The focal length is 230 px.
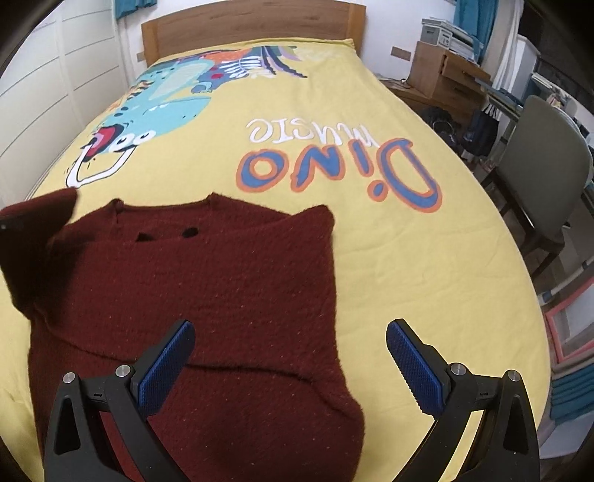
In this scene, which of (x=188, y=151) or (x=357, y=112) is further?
(x=357, y=112)

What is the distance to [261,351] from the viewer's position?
0.189 metres

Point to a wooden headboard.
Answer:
(252,29)

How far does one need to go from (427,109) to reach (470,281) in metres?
1.467

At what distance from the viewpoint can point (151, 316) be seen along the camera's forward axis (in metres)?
0.202

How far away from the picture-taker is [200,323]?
20.2 cm

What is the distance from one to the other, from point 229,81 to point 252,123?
0.472m

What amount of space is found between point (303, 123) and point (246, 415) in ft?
1.668

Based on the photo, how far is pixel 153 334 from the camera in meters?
0.193

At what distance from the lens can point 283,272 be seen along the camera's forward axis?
0.743ft

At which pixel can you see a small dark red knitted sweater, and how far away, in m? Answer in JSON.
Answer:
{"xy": [222, 281], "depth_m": 0.225}

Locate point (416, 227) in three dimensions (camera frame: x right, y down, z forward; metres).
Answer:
(0.172, -0.037, 0.287)

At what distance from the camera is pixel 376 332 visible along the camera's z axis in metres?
0.213

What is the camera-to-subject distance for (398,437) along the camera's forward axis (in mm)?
151

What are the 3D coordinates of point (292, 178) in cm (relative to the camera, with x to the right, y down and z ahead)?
(0.0, -11.2, 32.7)

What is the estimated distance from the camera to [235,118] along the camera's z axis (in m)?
0.450

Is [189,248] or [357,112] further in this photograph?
[357,112]

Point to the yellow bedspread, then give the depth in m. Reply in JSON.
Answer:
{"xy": [408, 259], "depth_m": 0.259}

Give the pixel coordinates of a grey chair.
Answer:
(546,163)

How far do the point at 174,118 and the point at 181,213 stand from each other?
0.399 metres

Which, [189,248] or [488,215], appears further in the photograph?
[488,215]
